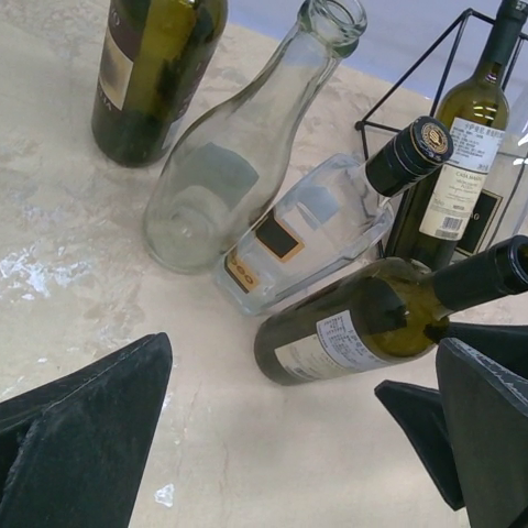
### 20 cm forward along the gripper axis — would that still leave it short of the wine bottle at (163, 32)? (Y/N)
Y

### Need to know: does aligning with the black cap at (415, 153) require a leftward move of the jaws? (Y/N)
N

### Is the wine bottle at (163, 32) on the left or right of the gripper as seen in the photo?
Relative to the end effector, the wine bottle at (163, 32) falls on the left.

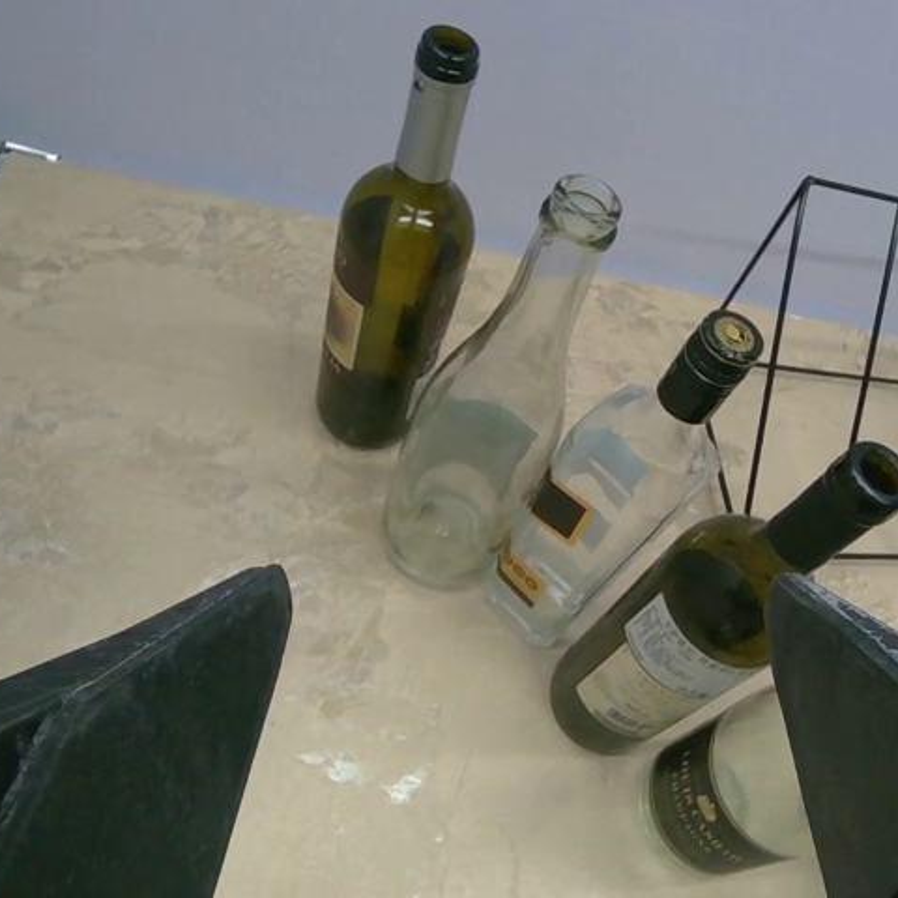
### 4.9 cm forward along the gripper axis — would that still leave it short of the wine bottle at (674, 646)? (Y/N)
Y

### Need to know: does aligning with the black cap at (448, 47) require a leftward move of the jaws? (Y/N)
Y

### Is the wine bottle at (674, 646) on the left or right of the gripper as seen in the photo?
Relative to the end effector, the wine bottle at (674, 646) falls on the right.

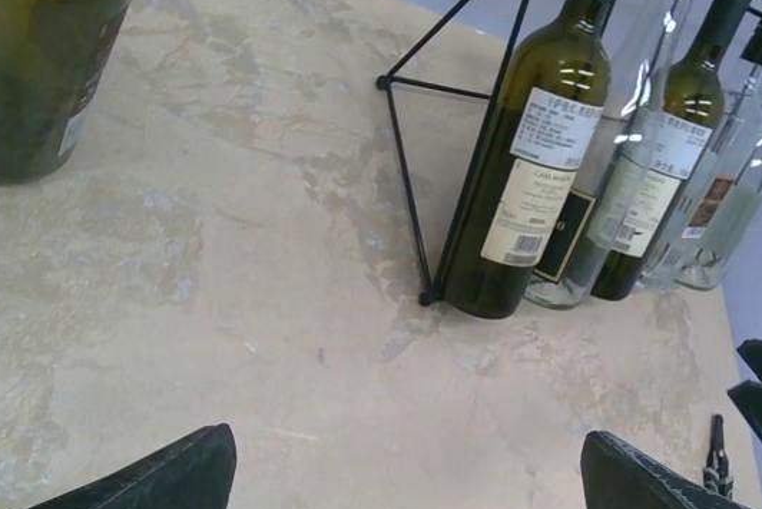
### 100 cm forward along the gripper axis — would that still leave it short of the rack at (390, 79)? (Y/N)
N

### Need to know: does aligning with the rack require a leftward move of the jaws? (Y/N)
Y

